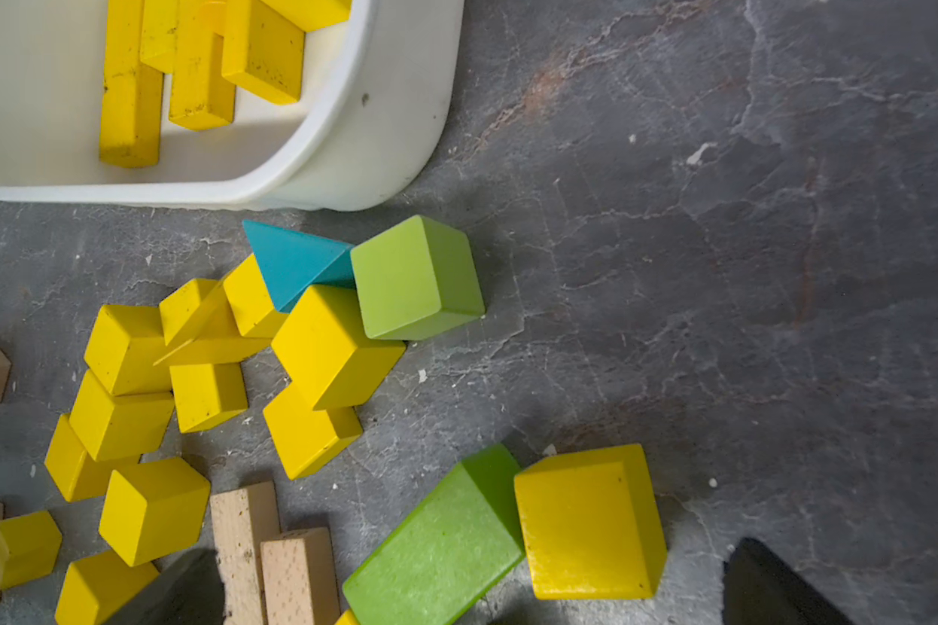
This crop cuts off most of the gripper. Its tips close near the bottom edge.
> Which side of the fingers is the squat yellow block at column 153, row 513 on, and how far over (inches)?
Left by 5.3 inches
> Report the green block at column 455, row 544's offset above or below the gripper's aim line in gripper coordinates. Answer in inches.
Down by 1.3 inches
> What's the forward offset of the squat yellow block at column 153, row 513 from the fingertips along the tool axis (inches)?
About 3.6 inches
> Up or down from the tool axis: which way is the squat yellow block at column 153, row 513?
Down
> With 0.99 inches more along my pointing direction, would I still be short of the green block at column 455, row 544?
Yes
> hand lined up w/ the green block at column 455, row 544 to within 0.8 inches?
No
